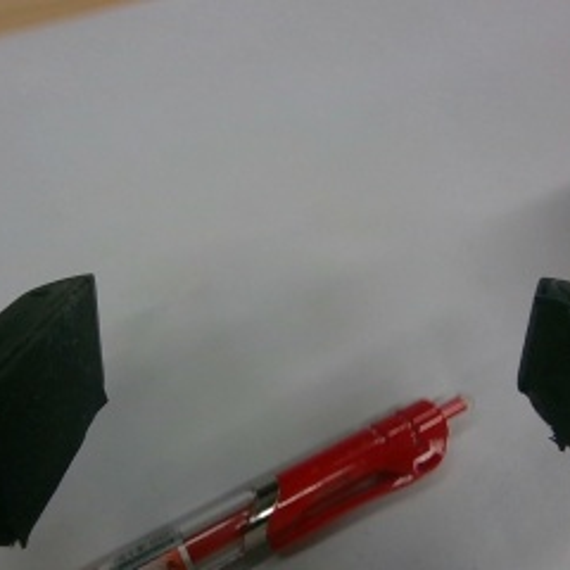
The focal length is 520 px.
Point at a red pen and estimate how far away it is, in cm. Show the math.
Position in the image: (248, 528)
Edges: (271, 476), (301, 537)
Size in pixels = sqrt((301 - 271)**2 + (537 - 476)**2) = 68 px
True size ~ 1.5 cm
Depth = focal length * true size / size in pixels = 520 * 1.5 / 68 = 11.5 cm
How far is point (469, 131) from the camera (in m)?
0.20
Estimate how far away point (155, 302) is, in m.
0.15
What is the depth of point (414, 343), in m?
0.15
